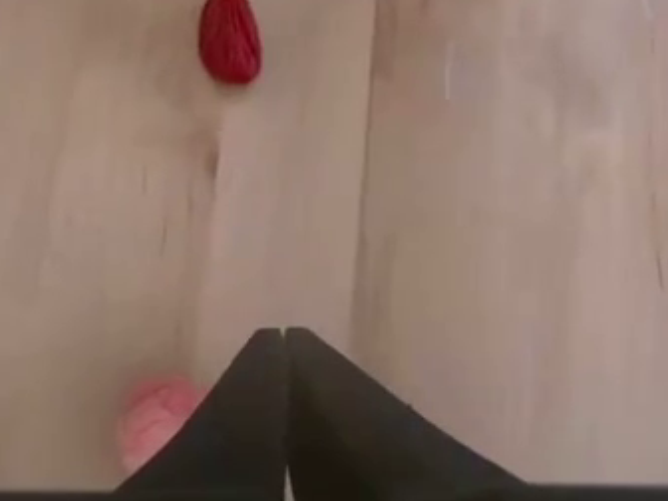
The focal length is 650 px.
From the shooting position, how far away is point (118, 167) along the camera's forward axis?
0.179 m

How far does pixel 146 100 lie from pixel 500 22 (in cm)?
12.5

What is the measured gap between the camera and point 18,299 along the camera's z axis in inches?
6.47

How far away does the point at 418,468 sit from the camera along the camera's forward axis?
64 millimetres

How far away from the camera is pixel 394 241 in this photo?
0.204 meters

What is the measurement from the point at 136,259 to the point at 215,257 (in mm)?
23

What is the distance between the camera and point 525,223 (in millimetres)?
220

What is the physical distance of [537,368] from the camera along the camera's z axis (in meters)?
0.213

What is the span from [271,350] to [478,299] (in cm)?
12.7

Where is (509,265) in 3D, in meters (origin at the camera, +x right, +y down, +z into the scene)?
(0.054, 0.005, 0.216)

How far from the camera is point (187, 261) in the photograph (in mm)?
182

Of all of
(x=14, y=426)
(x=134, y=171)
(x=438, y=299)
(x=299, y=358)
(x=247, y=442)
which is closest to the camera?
(x=247, y=442)

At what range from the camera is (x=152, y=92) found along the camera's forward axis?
0.612 feet

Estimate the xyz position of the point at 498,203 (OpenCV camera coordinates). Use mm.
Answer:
(51, -15, 218)

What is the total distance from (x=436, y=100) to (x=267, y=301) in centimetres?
8.8

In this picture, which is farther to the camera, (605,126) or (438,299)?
(605,126)

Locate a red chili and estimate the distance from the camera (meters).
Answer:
(231, 30), 0.189 meters

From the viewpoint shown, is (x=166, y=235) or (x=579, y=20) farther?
(x=579, y=20)
